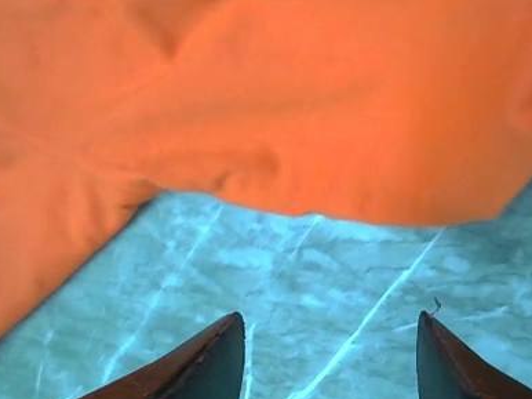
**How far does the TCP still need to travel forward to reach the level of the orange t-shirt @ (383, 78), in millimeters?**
85

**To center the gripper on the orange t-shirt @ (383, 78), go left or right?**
right

